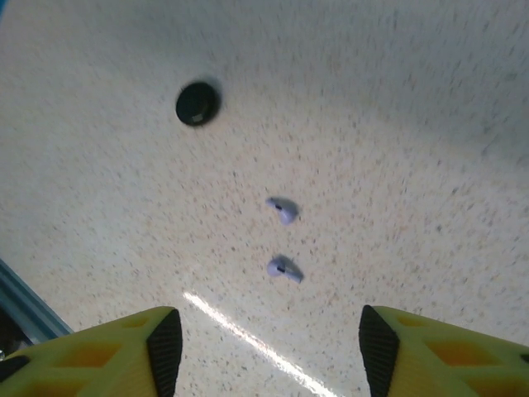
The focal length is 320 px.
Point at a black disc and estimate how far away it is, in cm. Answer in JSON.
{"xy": [197, 103], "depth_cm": 33.3}
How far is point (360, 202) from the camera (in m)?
0.278
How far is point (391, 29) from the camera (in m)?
0.285
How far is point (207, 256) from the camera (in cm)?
32.8
